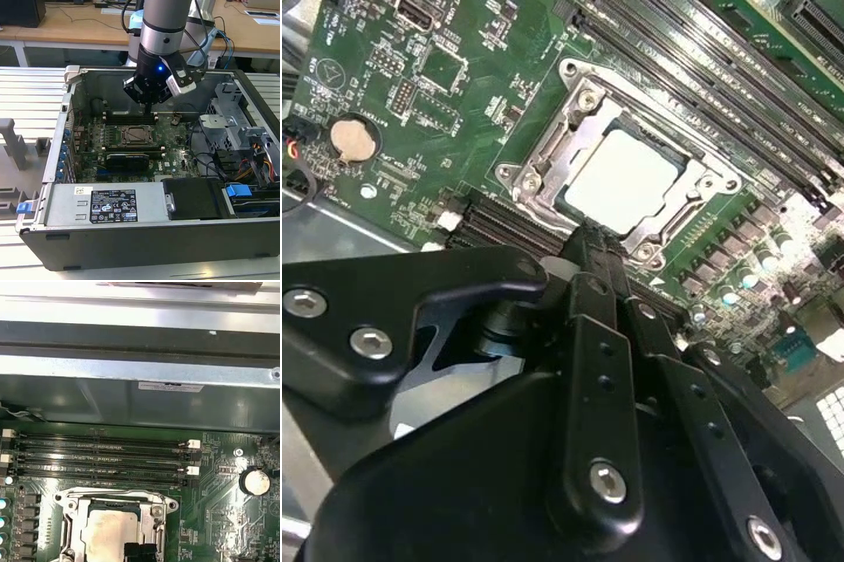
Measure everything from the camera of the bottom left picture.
- 2 in wide hole, the round coin battery @ <253, 481> pass or not
Answer yes or no.
- Yes.
